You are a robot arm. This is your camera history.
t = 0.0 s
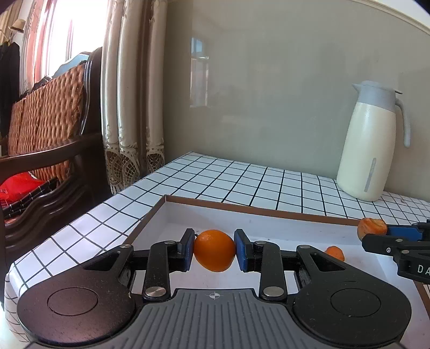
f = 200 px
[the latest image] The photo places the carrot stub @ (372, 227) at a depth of 16.1 cm.
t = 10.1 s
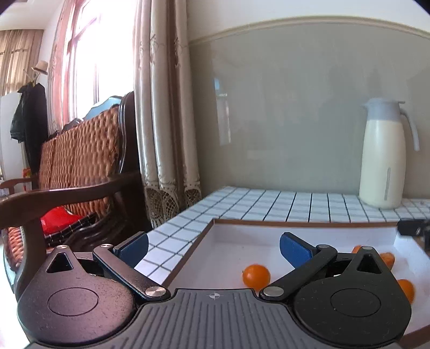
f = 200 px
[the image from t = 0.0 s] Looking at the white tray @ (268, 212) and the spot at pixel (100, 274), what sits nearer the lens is the spot at pixel (100, 274).
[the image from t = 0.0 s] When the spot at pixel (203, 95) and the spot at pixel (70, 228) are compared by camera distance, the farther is the spot at pixel (203, 95).
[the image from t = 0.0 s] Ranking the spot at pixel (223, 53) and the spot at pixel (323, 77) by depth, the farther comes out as the spot at pixel (223, 53).
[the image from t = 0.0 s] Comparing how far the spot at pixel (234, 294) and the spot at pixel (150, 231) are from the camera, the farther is the spot at pixel (150, 231).
